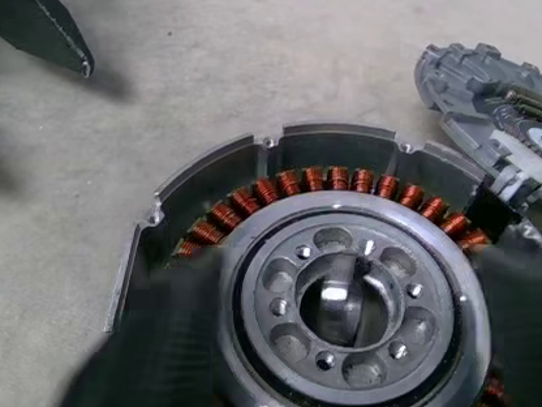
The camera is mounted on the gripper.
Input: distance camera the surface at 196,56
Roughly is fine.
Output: 20 cm
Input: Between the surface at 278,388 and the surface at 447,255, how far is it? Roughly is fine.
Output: 5 cm
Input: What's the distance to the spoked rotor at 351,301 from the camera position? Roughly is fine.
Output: 11 cm
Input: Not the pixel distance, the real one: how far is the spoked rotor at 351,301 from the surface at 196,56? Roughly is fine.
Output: 12 cm
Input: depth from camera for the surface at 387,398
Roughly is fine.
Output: 9 cm
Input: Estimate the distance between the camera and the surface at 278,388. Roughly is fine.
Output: 10 cm
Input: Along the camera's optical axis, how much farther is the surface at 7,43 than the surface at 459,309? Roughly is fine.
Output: 9 cm
